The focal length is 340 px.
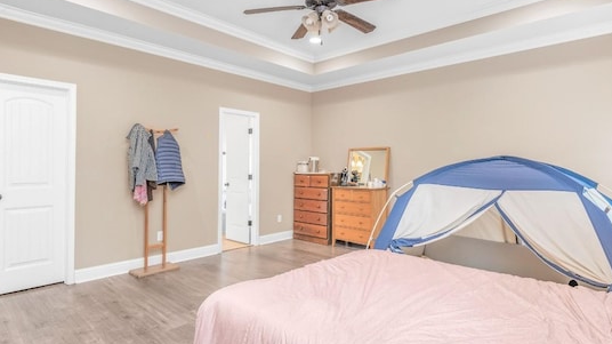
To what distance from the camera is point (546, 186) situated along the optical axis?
2.76 meters

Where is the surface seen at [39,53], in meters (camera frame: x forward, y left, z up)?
(3.42, 2.64, 1.18)

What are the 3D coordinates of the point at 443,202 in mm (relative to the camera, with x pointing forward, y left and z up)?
(3178, -1277, -285)

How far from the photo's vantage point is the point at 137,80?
4.10 meters

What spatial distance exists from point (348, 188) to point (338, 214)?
0.45m

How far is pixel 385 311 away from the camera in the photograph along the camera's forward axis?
1741 mm

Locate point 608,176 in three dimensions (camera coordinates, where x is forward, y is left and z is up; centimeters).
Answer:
(353, -313, -5)

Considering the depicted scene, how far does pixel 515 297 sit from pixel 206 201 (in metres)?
3.83

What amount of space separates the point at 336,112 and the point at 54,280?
4431 millimetres

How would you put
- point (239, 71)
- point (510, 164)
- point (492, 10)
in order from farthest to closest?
point (239, 71) > point (492, 10) > point (510, 164)

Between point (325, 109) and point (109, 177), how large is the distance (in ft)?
11.6

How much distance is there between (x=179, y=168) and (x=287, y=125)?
85.4 inches

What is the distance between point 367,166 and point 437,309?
372 centimetres

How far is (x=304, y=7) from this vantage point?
2940 mm

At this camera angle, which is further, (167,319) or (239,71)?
(239,71)

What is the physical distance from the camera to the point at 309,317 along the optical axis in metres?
1.64

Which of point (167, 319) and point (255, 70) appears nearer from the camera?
point (167, 319)

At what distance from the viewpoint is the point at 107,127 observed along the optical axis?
3866 millimetres

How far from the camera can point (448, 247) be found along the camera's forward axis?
354cm

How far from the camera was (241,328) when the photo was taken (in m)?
1.70

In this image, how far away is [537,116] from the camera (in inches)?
156

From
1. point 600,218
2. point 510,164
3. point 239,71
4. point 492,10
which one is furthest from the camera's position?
point 239,71
